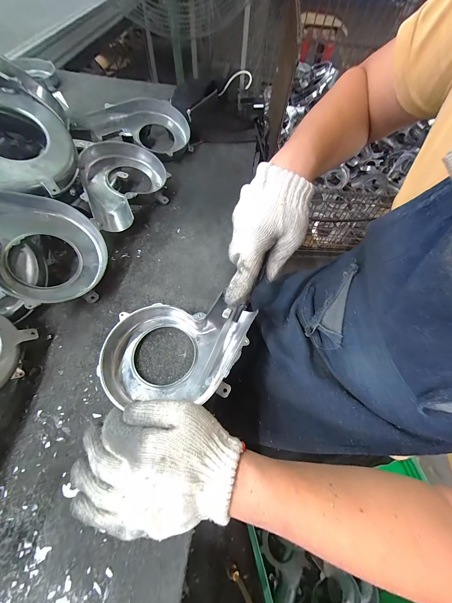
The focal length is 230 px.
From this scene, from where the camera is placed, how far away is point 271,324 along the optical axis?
399mm

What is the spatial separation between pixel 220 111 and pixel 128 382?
0.673 metres

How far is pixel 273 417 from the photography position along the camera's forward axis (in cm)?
38.9

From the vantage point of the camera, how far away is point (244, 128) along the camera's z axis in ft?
1.978

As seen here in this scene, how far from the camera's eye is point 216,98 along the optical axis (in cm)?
59.7

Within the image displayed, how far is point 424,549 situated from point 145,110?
2.691 ft

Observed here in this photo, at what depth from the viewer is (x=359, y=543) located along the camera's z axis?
0.201 metres

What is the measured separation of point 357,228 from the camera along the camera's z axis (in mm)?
1142

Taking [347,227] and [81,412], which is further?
[347,227]

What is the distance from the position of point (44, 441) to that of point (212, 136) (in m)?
0.670

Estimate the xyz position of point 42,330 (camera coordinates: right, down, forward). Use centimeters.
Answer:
(-25.8, 4.2, 32.1)

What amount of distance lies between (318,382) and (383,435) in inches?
4.39

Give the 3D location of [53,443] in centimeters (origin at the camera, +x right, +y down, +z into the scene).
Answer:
(-19.7, 16.2, 26.0)

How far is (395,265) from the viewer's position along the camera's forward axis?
24.0cm

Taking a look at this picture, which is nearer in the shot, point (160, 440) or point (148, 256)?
point (160, 440)

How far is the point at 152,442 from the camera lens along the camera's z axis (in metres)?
0.209

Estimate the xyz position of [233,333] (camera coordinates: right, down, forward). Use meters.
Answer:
(0.012, 0.048, 0.336)

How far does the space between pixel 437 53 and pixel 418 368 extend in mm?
304

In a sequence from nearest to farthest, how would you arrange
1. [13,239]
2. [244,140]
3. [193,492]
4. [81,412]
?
[193,492] → [81,412] → [13,239] → [244,140]

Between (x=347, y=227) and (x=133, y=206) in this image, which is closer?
(x=133, y=206)

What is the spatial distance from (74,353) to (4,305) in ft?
0.358

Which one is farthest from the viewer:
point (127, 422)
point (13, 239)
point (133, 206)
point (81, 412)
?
point (133, 206)

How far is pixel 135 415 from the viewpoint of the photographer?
0.760 feet
